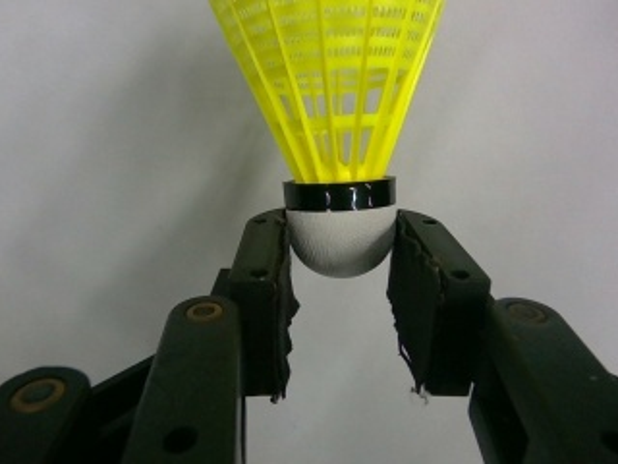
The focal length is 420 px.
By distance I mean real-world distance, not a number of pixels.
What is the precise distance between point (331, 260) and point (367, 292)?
3.23 inches

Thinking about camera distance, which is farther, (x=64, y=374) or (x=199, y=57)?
(x=199, y=57)

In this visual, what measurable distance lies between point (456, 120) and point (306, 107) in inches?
4.09

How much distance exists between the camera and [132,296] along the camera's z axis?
157 millimetres

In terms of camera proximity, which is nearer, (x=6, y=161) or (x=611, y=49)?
(x=6, y=161)

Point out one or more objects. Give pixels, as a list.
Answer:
- yellow mesh skirt (331,87)

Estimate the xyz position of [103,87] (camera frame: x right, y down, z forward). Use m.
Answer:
(-0.075, -0.052, 0.150)

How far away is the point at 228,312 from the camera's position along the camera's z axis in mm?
71

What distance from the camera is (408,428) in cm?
17.6

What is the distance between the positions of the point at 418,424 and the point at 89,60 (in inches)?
7.53

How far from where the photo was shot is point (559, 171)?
175 millimetres

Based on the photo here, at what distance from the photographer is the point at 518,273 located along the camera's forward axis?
177mm

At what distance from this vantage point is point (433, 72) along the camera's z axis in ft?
0.543

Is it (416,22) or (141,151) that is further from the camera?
(141,151)

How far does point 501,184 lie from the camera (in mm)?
173

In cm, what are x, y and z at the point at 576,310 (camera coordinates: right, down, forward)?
(11.5, 3.4, 18.1)

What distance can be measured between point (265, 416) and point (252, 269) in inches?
4.40

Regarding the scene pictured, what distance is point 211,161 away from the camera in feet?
0.515
